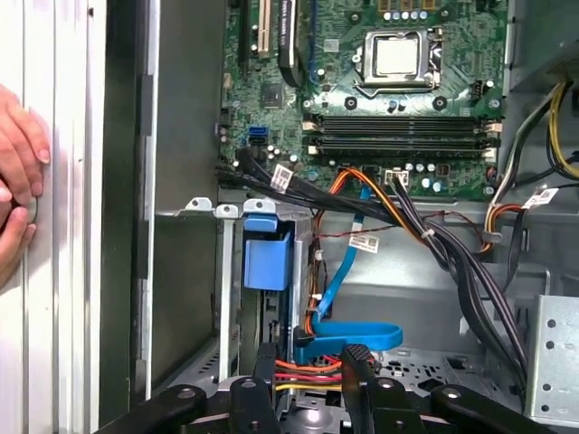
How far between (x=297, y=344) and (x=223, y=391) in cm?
5.7

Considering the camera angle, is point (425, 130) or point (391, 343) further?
point (425, 130)

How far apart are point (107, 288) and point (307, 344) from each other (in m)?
0.110

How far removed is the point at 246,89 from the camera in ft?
1.097

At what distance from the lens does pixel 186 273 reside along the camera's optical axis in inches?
11.16

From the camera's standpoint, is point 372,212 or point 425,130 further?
point 425,130

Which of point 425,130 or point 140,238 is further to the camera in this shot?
point 425,130

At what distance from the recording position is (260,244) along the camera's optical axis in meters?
0.192

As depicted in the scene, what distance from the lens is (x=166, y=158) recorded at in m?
0.230

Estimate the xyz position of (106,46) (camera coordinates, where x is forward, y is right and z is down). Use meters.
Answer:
(0.185, -0.095, -0.092)

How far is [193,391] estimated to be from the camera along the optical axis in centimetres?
10.8

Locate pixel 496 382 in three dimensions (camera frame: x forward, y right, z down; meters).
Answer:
(0.288, 0.169, 0.130)

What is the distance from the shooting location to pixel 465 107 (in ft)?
0.995

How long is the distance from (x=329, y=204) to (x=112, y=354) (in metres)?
0.167

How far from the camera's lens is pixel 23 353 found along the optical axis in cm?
40.9

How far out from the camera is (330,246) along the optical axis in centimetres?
34.4

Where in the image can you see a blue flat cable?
(348,337)

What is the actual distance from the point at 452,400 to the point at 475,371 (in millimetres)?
251
